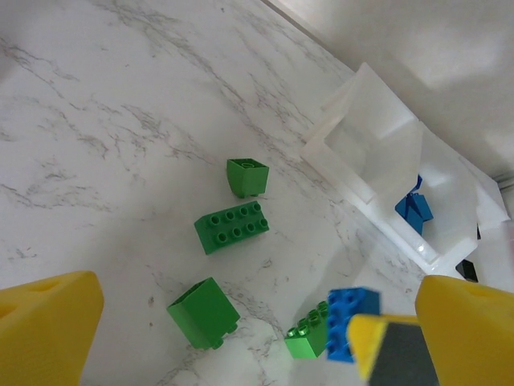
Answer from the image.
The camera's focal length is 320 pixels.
Operator: For someone facing the camera, would it be right to tell them the blue brick near [347, 301] is on their right compared to the small green cube near [246, 174]?
Robot: No.
Operator: If a divider were set up midway between the small green cube near [246, 174] and the blue brick near [347, 301], which compartment would the blue brick near [347, 301] end up in, from the camera's view: right or left?
Robot: Right.
Operator: Is the small green block near [204, 314]'s pixel column index in the image lower than the longer green lego near [306, 339]'s?
Robot: Yes.
Operator: Which way in the image should the longer green lego near [306, 339] be dragged so it ends up nearer the small green block near [204, 314], right or left?
Robot: Left.
